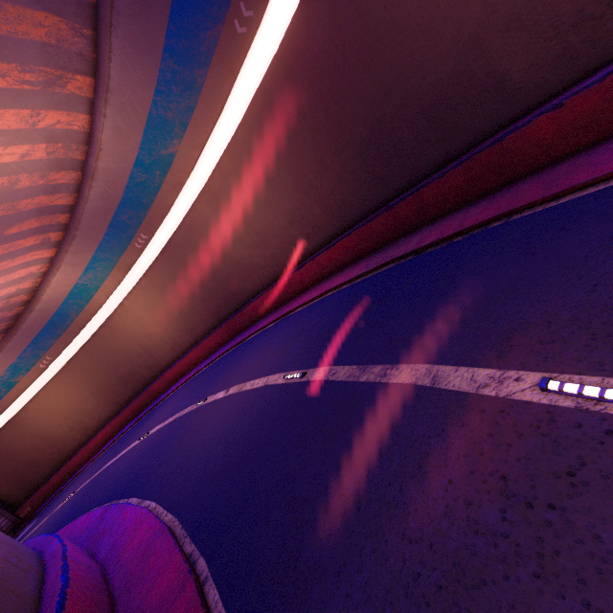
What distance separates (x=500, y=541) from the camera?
301cm

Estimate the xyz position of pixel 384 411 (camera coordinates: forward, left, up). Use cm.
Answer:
(555, -141, -190)

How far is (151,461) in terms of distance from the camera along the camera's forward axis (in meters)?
14.0

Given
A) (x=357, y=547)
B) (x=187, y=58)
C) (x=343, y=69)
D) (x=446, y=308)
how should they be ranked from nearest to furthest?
(x=357, y=547) < (x=446, y=308) < (x=343, y=69) < (x=187, y=58)

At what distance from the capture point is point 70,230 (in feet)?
56.6

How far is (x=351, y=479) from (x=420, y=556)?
1.60 metres

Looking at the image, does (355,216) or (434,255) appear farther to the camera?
(355,216)

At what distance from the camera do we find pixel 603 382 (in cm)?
340

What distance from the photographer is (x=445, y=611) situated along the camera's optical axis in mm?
2918

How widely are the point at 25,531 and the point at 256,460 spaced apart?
106 feet

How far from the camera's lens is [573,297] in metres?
4.50

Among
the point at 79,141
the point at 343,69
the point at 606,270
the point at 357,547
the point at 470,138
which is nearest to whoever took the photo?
the point at 357,547

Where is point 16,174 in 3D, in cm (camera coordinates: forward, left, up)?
(1217, 1151, 523)

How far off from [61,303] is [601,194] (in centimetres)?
2914

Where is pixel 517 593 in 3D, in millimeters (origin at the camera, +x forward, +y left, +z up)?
(2670, -1840, -2499)

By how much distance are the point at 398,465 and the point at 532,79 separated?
9019mm

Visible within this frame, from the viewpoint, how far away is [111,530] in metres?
10.6

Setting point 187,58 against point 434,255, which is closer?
point 434,255

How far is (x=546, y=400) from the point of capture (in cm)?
369

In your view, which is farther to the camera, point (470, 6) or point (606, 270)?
point (470, 6)

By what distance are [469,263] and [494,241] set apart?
75 cm

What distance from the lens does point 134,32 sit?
9438 mm

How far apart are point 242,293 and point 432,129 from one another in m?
14.3
